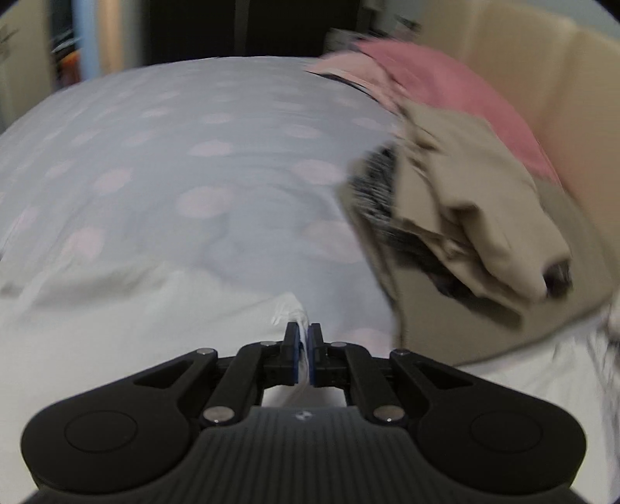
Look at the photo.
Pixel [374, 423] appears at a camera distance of 5.4 centimeters.
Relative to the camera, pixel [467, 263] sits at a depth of 18.9 centimeters.
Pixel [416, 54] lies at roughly 62.9 centimeters from the camera.
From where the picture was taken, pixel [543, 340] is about 23.0 centimeters away.
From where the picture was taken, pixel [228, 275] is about 25.2 centimeters away.
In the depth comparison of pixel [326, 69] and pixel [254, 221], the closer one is pixel [254, 221].
